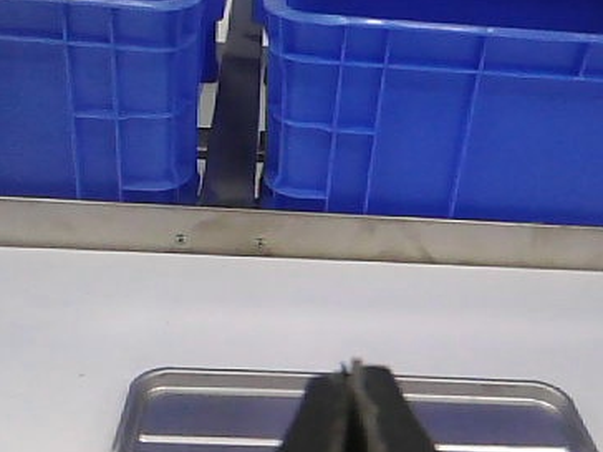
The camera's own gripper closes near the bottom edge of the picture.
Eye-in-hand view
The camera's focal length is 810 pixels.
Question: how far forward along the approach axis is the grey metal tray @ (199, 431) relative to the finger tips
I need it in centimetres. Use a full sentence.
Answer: Projected onto the approach axis, the distance from the fingertips to the grey metal tray @ (199, 431) comes to 24.6 centimeters.

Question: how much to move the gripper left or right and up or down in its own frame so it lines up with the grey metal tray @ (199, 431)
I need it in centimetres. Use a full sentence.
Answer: Aligning the claw with the grey metal tray @ (199, 431) in the gripper frame takes 7.3 centimeters to the left and 17.7 centimeters down.

